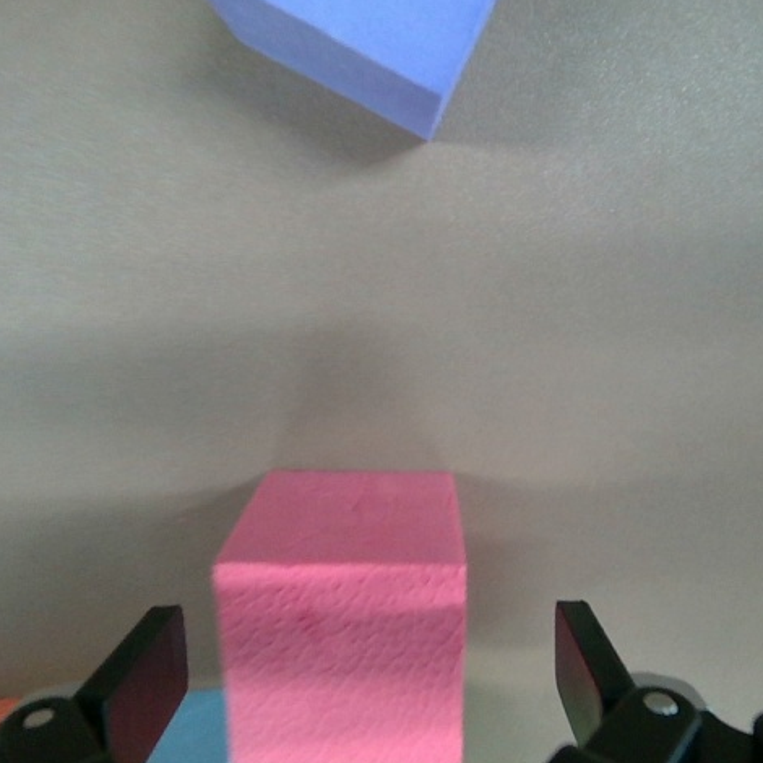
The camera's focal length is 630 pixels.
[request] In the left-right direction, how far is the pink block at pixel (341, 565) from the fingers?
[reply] left by 0.005 m
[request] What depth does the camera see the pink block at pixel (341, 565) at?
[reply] 0.139 m
